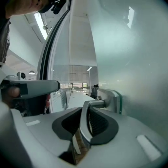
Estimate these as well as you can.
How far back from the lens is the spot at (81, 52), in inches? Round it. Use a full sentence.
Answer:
The spot at (81, 52) appears at a camera distance of 117 inches.
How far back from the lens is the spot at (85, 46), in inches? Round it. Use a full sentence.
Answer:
The spot at (85, 46) appears at a camera distance of 114 inches.
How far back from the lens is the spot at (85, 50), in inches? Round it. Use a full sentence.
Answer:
The spot at (85, 50) appears at a camera distance of 118 inches.
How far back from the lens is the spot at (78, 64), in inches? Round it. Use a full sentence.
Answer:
The spot at (78, 64) appears at a camera distance of 121 inches.
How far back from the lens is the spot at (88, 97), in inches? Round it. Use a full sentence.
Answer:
The spot at (88, 97) appears at a camera distance of 54 inches.
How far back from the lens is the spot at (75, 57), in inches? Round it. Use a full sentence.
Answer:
The spot at (75, 57) appears at a camera distance of 117 inches.
